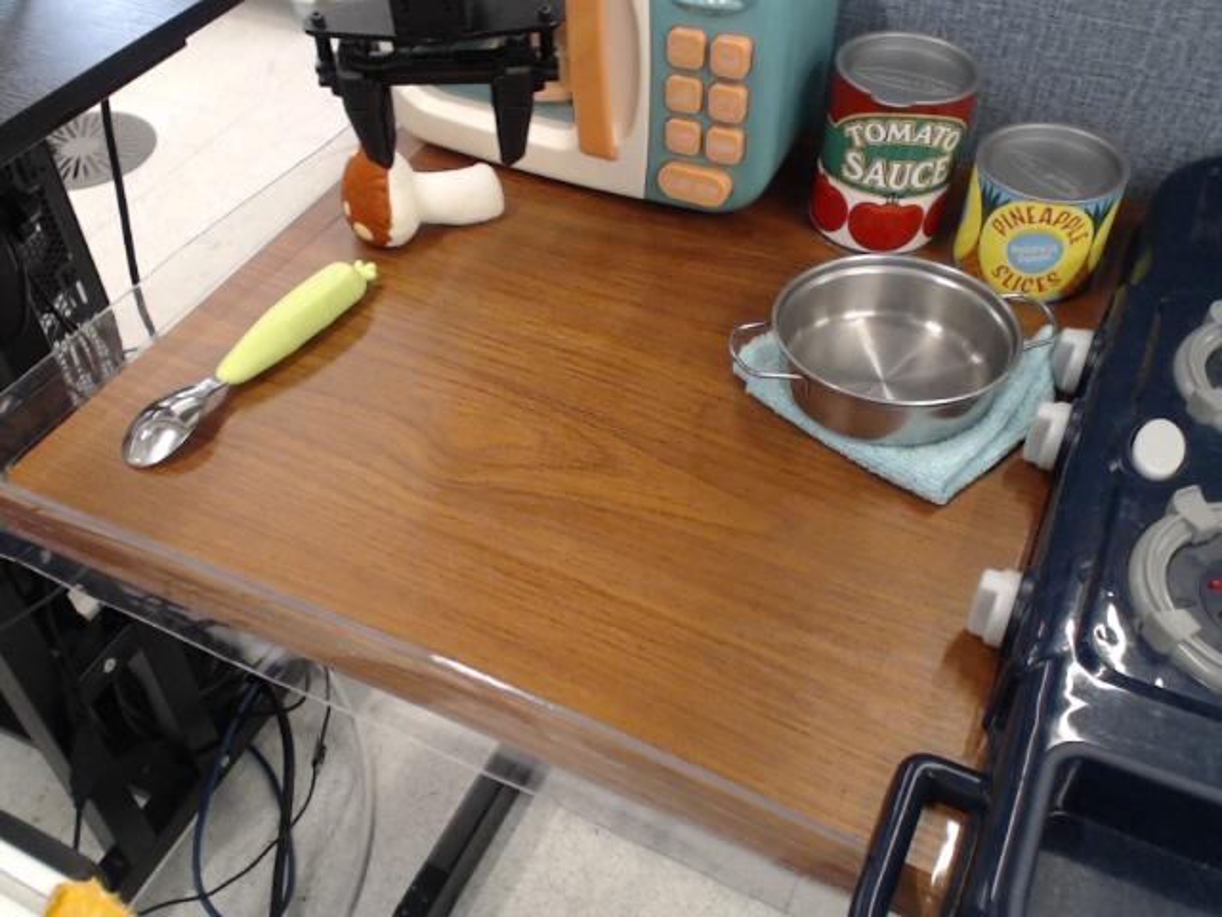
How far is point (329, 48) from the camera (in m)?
0.476
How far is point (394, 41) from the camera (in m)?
0.464
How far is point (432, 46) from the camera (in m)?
0.463
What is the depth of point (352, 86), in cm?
47.7
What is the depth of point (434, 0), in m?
0.449
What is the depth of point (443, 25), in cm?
45.8
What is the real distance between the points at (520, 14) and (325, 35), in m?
0.079
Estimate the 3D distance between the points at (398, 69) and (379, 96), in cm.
1.6
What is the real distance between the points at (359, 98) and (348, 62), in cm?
1.5
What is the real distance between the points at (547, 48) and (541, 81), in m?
0.015
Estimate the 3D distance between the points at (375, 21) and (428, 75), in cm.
3.0
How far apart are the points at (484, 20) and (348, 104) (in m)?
0.067
